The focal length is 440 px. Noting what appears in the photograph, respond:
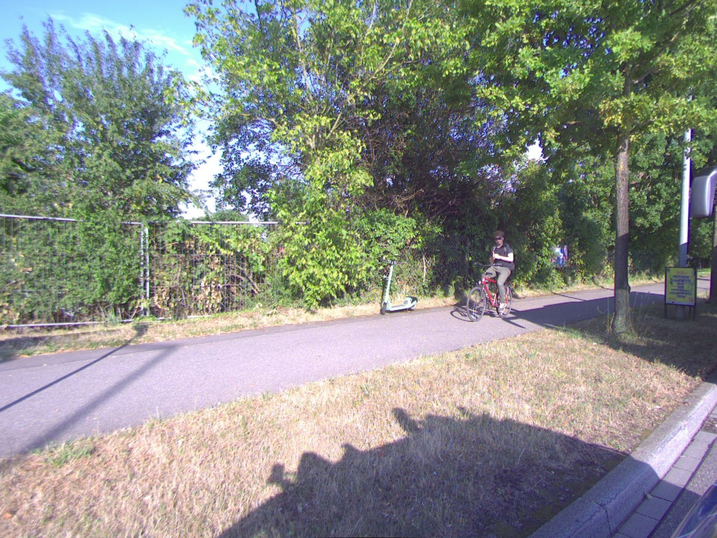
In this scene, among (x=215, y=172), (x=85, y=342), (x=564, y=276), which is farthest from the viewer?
(x=564, y=276)

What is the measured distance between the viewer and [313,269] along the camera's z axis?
8221 millimetres

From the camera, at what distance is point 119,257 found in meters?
8.13

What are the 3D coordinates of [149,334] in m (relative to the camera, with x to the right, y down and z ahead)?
(-3.13, 0.94, 6.74)

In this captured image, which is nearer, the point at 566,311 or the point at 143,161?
the point at 143,161

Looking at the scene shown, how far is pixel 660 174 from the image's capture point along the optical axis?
15.1 metres

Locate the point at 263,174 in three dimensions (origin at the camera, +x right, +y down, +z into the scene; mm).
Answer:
(-2561, -2450, 12043)

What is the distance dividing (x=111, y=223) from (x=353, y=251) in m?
4.90

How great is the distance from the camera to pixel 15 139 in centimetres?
831

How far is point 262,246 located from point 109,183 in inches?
113

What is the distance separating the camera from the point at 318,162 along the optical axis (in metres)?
7.25

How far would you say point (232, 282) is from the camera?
36.1 ft

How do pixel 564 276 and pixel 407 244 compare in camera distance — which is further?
pixel 564 276

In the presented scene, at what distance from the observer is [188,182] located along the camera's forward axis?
9.08 meters

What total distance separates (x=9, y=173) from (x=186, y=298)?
3.59 metres

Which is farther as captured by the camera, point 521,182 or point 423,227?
point 521,182

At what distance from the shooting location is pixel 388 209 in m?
12.0

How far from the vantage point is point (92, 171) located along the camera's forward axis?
810 centimetres

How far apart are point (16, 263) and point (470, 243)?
35.3 feet

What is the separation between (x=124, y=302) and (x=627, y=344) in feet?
31.7

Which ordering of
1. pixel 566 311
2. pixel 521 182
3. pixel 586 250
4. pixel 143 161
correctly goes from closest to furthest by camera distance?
pixel 143 161, pixel 566 311, pixel 521 182, pixel 586 250

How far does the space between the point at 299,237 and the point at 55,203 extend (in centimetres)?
428

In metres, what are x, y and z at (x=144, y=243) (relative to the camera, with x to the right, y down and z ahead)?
(-3.93, -0.45, 8.29)
